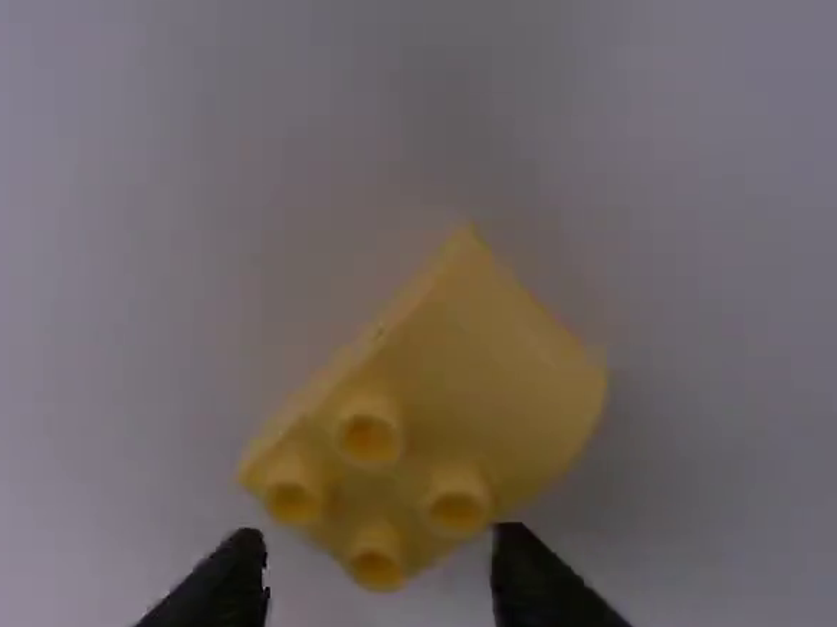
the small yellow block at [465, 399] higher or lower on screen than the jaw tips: higher
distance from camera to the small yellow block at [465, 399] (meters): 0.075
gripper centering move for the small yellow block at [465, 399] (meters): right 0.011, up 0.034
